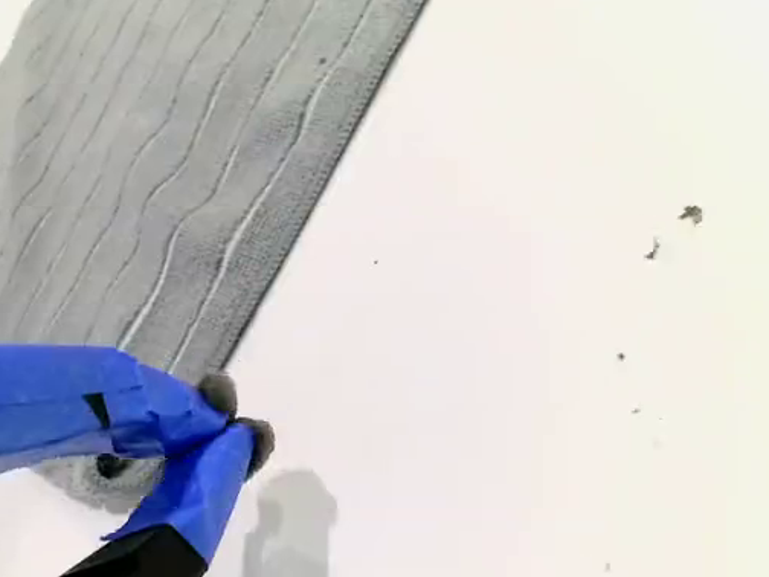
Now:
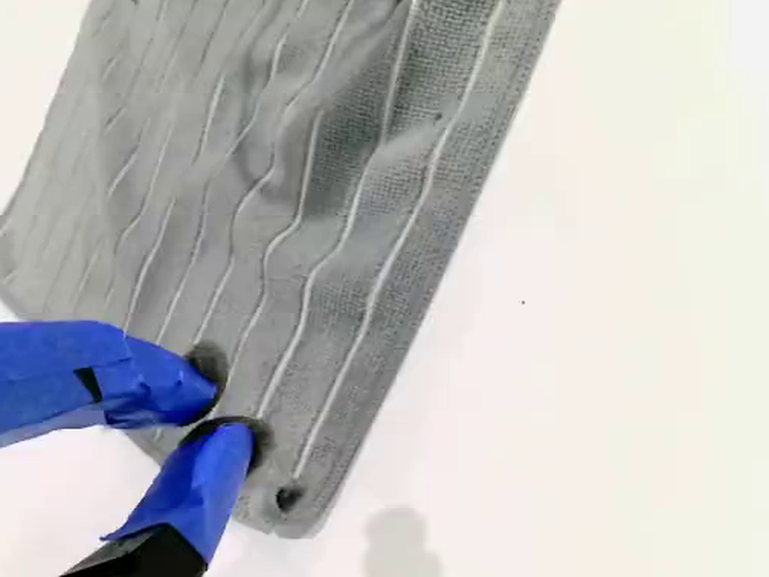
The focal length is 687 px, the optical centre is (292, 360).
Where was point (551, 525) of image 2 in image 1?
[371, 495]
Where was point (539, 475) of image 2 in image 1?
[367, 438]
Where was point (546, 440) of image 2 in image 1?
[380, 399]
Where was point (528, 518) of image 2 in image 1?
[349, 486]
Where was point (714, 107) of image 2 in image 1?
[592, 42]
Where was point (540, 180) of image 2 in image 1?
[413, 125]
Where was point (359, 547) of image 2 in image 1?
hidden
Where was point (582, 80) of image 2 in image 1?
[466, 22]
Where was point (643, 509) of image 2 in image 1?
[466, 476]
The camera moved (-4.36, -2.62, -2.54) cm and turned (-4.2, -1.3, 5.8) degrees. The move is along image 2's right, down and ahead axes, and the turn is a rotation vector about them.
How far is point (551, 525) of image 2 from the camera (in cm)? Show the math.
In image 1: (371, 495)
Lens distortion: small
Corrected for the turn = (371, 495) rotated by (4.2, 1.3, -5.8) degrees = (396, 434)
Disparity in x = 396 - 551 = -155 px
Pixels from centre = 396 - 292 = 104 px
Depth = (focal length * move right - pixels from centre * move ahead) / disparity = (687 * (-4.36) - 104 * (-2.54)) / (-155) = (-2995.32 - (-264.16)) / (-155) = -2731.16 / (-155) = 17.6 cm
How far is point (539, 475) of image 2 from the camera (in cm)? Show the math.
In image 1: (367, 438)
Lens distortion: small
Corrected for the turn = (367, 438) rotated by (4.2, 1.3, -5.8) degrees = (387, 379)
Disparity in x = 387 - 539 = -152 px
Pixels from centre = 387 - 292 = 95 px
Depth = (focal length * move right - pixels from centre * move ahead) / disparity = (687 * (-4.36) - 95 * (-2.54)) / (-152) = (-2995.32 - (-241.3)) / (-152) = -2754.02 / (-152) = 18.1 cm
